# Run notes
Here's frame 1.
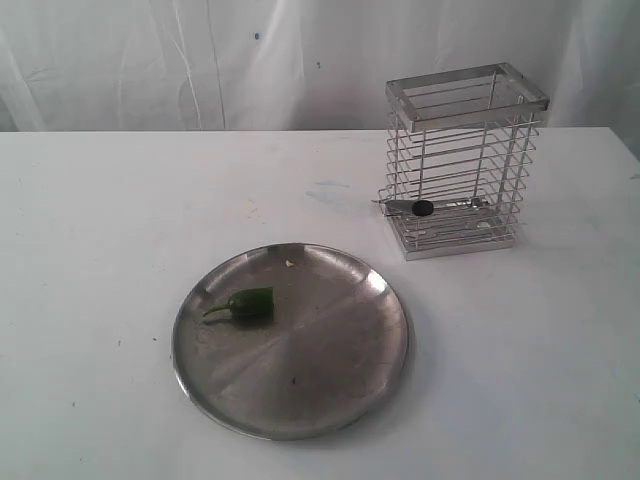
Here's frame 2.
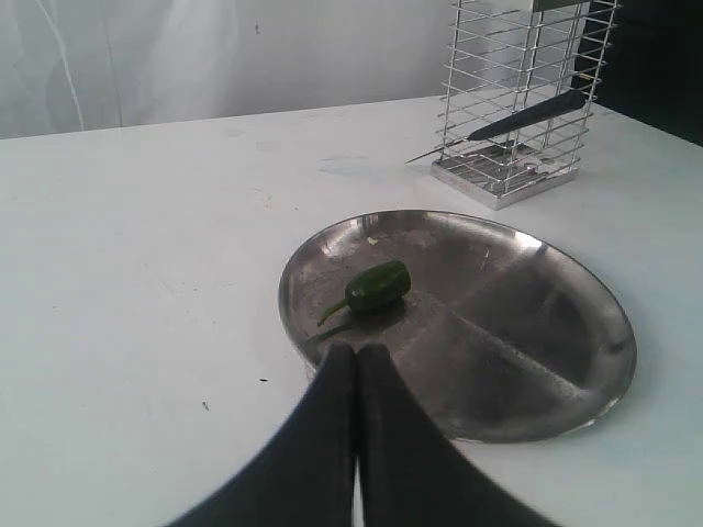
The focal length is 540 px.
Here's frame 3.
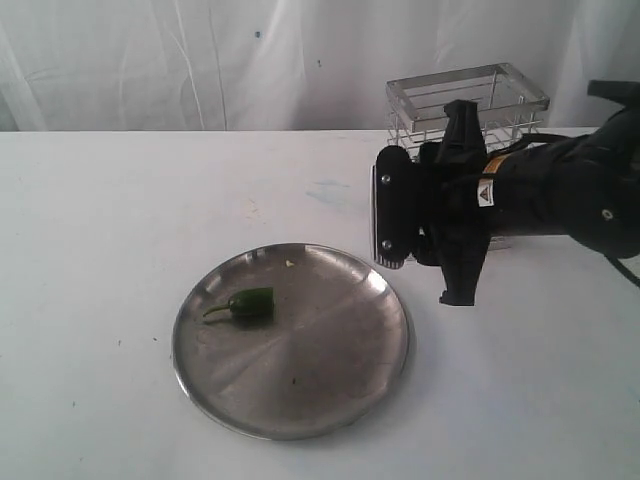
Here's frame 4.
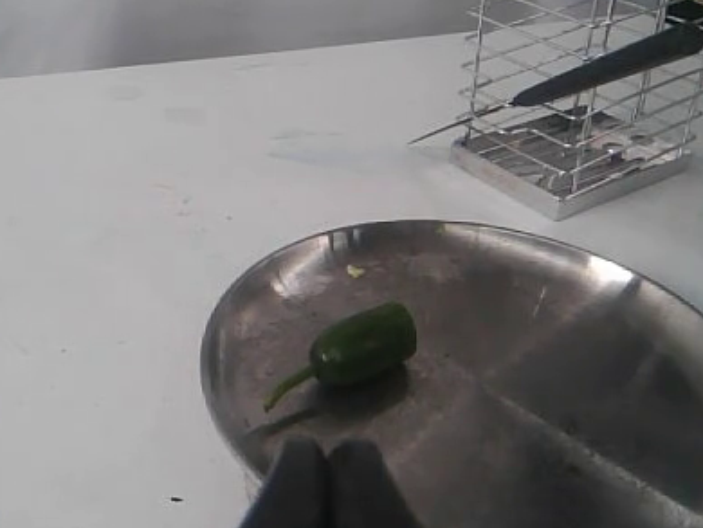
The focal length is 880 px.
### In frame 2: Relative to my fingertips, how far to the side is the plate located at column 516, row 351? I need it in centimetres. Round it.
11 cm to the right

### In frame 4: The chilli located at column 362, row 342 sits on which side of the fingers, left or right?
right

